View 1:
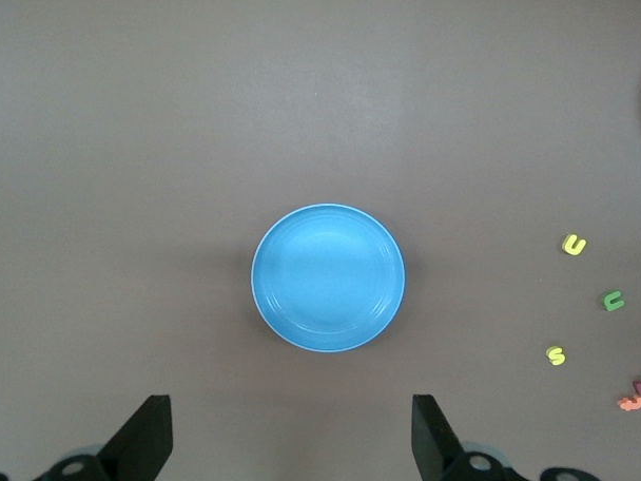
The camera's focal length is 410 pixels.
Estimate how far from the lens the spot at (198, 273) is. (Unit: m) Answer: ~0.548 metres.
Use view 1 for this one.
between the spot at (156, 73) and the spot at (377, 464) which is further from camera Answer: The spot at (377, 464).
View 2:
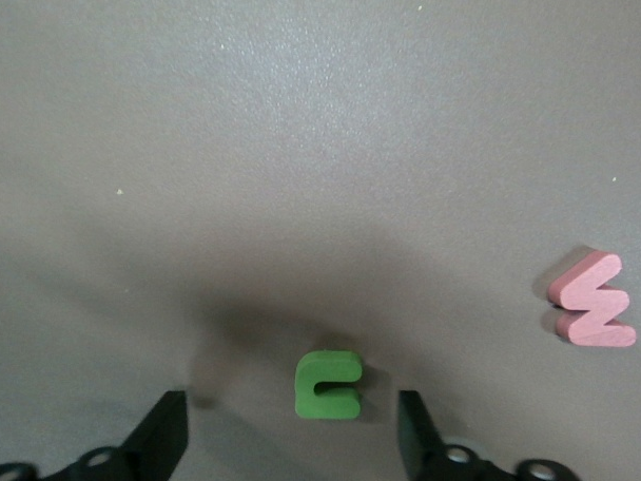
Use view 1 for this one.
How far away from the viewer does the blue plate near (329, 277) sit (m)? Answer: ~0.543 metres.
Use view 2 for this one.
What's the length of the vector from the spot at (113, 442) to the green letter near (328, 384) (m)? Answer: ~0.087 metres.
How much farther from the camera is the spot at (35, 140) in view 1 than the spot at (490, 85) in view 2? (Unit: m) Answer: 0.380 metres.
